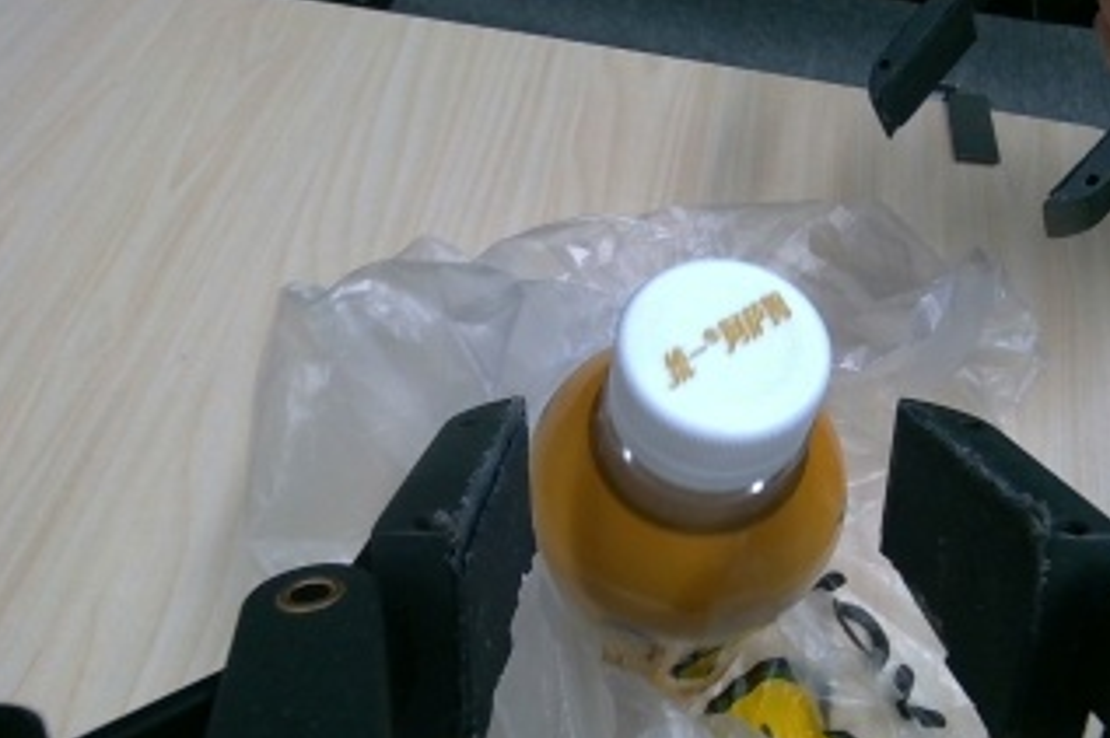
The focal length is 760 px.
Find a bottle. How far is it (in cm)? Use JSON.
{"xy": [688, 466], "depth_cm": 10.4}
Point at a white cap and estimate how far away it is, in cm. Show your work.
Position in the image: (719, 379)
Edges: (699, 487), (740, 263)
Size in the image = sqrt((740 - 699)^2 + (487 - 263)^2) = 228 px
True size: about 3.2 cm
Distance = focal length * true size / size in the image = 760 * 3.2 / 228 = 10.7 cm
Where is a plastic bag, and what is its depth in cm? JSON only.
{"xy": [439, 334], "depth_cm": 18.6}
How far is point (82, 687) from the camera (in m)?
0.230
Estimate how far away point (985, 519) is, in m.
0.079
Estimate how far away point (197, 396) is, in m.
0.277
